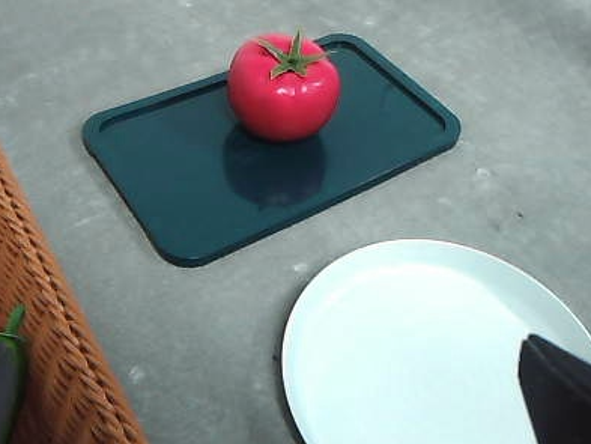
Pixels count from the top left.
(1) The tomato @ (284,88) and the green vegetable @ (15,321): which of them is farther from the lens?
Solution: The tomato is further.
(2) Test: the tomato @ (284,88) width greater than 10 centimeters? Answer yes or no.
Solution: No.
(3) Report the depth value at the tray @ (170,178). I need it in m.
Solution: Roughly 0.489 meters.
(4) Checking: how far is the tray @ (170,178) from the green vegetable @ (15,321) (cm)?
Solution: 16.3 centimeters or so.
